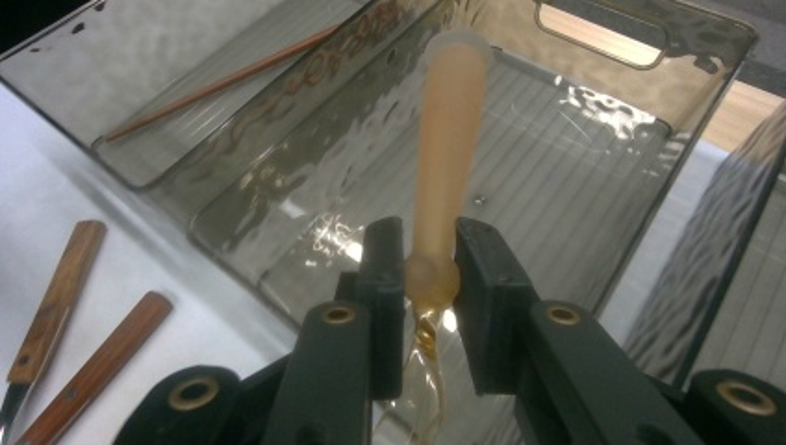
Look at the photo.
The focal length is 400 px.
Suppose a laser rangefinder on the camera measures both. Which reflection returns sooner, the pale orange translucent utensil handle at pixel (434, 284) or the amber handle at pixel (69, 277)?
The pale orange translucent utensil handle
Would turning the camera right swing it toward or away from the amber handle at pixel (69, 277)?
Away from
Shove the amber handle at pixel (69, 277) toward the pale orange translucent utensil handle at pixel (434, 284): does it go right or left in this picture?
Right
